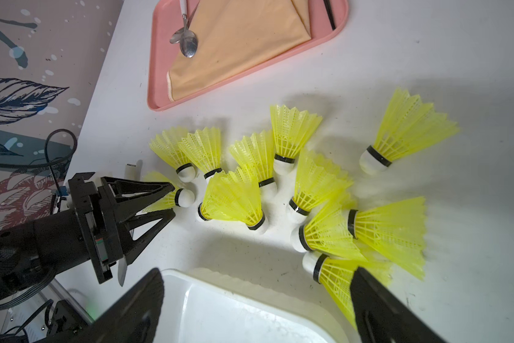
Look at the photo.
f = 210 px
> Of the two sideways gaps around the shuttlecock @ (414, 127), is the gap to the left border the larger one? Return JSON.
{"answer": "yes"}
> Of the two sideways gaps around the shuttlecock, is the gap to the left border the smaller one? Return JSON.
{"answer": "no"}
